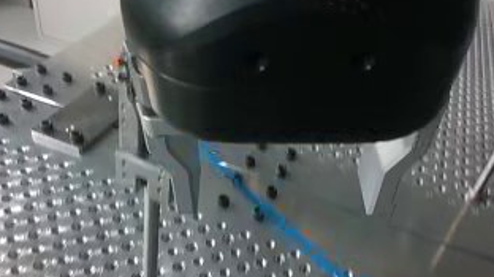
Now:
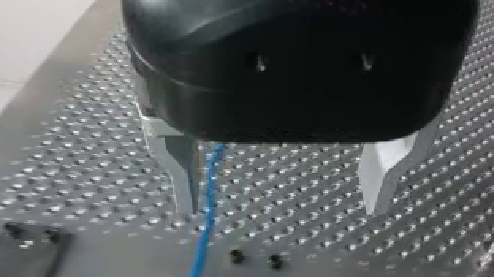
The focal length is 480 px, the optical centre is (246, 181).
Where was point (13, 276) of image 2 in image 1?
[93, 113]
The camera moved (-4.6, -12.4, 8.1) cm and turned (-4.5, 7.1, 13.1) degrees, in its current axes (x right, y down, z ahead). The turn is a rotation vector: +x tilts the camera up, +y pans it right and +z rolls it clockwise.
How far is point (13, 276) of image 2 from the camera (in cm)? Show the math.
Match in image 1: (93, 113)
Lens distortion: small
With the camera's turn undone = (93, 113) rotated by (4.5, -7.1, -13.1) degrees = (6, 116)
Parallax in y = 116 - 276 = -160 px
Pixels from centre = 116 - 181 = -65 px
Depth = (focal length × move down - pixels from centre × move ahead) / parallax = (480 × (-12.4) - (-65) × 8.1) / (-160) = (-5952 - (-526.5)) / (-160) = -5425.5 / (-160) = 33.9 cm
